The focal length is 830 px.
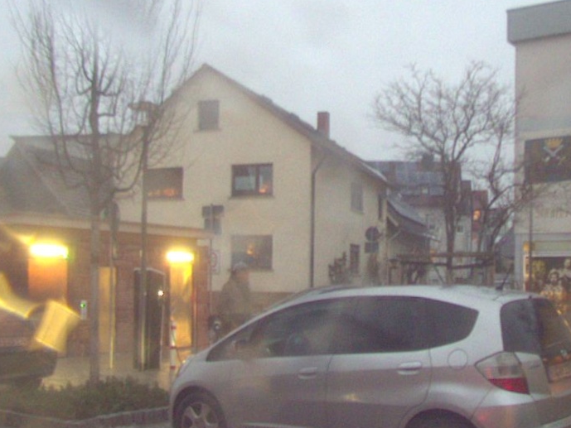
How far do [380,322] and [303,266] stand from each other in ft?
77.7

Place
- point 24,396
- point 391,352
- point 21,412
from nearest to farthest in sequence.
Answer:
point 391,352, point 21,412, point 24,396

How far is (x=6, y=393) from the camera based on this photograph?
33.2ft

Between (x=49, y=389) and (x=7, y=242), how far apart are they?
723 cm

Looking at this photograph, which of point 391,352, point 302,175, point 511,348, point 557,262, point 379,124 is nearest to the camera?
point 511,348

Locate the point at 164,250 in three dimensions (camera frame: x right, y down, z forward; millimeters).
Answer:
(-2942, 883, 20279)

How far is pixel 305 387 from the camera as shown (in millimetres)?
6572

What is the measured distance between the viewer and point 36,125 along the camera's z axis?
10212 mm

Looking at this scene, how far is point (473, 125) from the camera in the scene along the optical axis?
11.0 metres

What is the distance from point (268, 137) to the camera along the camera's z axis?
31.3 m

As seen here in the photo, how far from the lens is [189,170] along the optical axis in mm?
32487

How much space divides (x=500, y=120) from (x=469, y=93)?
643 millimetres

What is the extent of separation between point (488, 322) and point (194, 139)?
27.3 meters

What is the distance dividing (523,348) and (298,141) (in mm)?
25419

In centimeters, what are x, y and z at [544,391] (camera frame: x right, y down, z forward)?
(184, 122, 577)

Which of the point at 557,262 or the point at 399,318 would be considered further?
the point at 557,262

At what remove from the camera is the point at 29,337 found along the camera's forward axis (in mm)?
11018

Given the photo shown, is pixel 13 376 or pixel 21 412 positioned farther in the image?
pixel 13 376

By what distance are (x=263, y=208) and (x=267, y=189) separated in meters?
7.45

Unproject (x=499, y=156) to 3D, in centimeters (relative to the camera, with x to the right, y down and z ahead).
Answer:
(339, -88, 1314)

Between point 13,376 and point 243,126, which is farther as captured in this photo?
point 243,126

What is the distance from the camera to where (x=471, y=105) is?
1156 centimetres

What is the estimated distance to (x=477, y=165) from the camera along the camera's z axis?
43.6ft
